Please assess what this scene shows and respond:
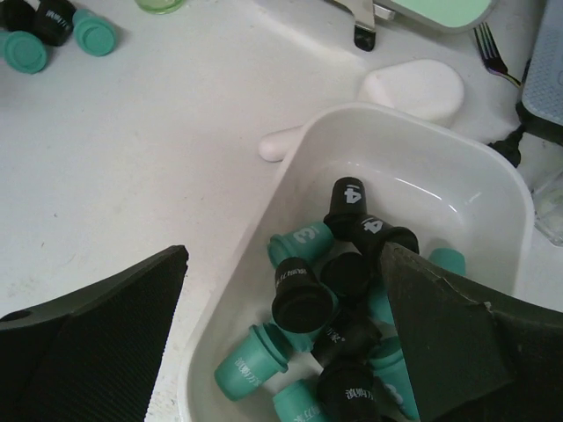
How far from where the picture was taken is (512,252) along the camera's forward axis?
0.21m

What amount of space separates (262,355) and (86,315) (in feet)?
0.50

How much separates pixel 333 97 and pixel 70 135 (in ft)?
0.80

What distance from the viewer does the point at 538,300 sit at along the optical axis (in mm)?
261

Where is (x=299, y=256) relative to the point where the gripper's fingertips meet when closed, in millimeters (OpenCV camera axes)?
(16, 11, 85)

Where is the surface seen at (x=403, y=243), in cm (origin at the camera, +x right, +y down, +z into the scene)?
(7.3, 1.9, 21.0)

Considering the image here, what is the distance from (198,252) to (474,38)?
0.36 m

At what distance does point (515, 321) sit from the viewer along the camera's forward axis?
0.07 m

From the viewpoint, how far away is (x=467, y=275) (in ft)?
0.84

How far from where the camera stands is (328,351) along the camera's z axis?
0.719 feet

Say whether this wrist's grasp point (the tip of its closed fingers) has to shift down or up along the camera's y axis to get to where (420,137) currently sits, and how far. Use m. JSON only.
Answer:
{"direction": "up", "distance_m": 0.073}

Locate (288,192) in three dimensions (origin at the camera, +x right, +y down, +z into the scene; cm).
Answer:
(0.3, -1.5, 25.5)

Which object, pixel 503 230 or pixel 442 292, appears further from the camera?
pixel 503 230

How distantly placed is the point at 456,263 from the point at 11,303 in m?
0.32

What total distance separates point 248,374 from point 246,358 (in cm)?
1.0

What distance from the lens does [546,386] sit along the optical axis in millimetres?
59

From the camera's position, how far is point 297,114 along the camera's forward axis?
1.058ft

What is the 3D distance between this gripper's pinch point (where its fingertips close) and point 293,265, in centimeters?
7.4

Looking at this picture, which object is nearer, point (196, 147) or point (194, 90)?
point (196, 147)

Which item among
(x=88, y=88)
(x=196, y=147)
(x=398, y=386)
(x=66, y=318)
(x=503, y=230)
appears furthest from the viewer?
(x=88, y=88)

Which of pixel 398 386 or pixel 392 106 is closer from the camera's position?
pixel 398 386

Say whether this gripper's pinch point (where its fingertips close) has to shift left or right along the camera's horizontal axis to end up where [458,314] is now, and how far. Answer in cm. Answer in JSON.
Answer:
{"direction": "right", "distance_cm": 4.9}

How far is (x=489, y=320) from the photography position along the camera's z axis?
0.07 meters

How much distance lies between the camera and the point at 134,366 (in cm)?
10.2

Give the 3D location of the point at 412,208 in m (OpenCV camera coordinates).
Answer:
(0.105, -0.004, 0.283)

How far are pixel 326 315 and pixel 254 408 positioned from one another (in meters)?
0.09

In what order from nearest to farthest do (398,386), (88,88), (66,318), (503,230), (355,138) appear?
(66,318) → (398,386) → (503,230) → (355,138) → (88,88)
